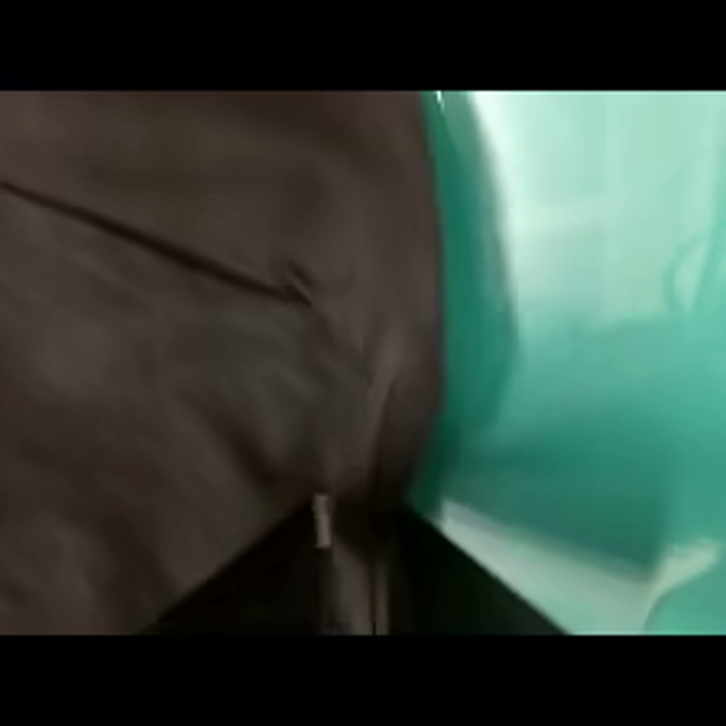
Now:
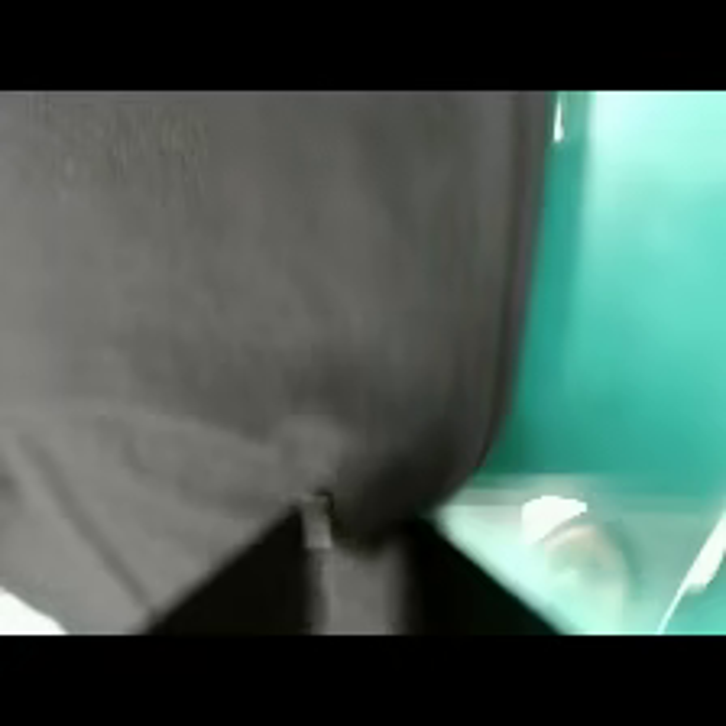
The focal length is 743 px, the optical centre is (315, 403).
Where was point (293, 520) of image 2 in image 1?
on the gripper
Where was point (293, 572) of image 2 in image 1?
on the gripper
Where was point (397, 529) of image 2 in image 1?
on the gripper
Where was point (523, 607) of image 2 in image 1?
on the gripper
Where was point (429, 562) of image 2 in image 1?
on the gripper
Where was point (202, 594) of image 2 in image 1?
on the gripper
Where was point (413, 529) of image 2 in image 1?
on the gripper
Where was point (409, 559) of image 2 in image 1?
on the gripper
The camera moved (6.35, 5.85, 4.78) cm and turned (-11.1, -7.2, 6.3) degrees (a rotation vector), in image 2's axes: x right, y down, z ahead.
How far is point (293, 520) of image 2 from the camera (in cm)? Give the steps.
In image 1: it moves with the camera, so can't triangulate
Estimated depth ≈ 14.9 cm
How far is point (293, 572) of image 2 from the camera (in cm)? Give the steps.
In image 1: it moves with the camera, so can't triangulate
Estimated depth ≈ 12.5 cm
